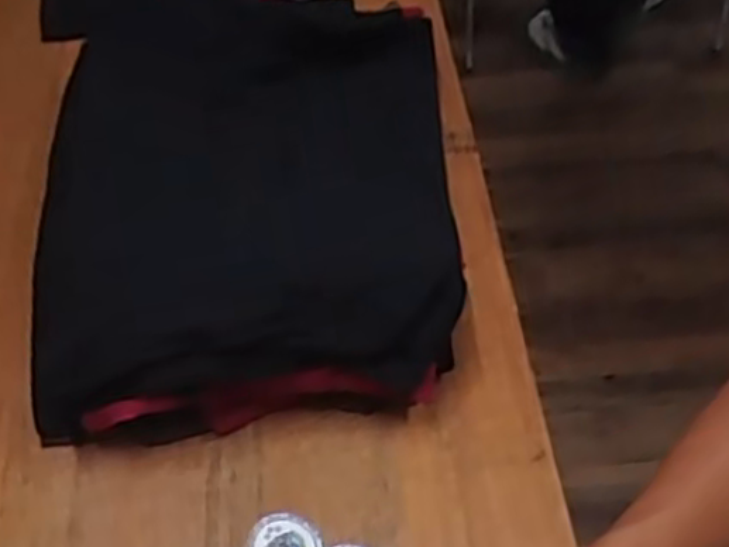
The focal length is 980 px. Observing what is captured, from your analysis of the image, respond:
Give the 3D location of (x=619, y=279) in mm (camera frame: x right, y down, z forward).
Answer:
(504, 17, 1953)

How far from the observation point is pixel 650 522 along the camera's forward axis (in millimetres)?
446

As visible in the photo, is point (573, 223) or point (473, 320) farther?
point (573, 223)

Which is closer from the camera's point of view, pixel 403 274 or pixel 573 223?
pixel 403 274

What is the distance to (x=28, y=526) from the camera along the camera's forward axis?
0.796m

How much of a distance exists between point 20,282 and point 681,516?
28.22 inches

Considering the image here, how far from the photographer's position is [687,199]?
211.8cm

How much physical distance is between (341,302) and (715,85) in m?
1.871

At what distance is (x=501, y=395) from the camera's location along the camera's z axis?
34.99 inches

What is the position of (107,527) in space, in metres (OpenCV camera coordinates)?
(-0.213, 0.211, 0.794)

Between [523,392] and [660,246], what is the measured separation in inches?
48.21

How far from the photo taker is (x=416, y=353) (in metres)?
0.829

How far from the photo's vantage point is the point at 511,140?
220.7cm

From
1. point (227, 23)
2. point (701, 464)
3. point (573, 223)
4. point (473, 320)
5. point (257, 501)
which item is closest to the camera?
point (701, 464)

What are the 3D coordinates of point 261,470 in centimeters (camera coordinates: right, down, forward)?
(-8.8, 17.0, 82.9)

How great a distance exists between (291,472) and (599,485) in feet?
3.228

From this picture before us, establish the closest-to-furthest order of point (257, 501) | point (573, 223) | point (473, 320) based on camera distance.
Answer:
point (257, 501)
point (473, 320)
point (573, 223)

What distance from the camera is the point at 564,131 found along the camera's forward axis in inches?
88.57

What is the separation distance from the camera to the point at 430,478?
82.5 cm

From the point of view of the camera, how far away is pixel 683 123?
2.323 m

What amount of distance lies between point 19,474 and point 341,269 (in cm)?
32.9

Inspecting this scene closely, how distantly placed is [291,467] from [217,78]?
0.448m
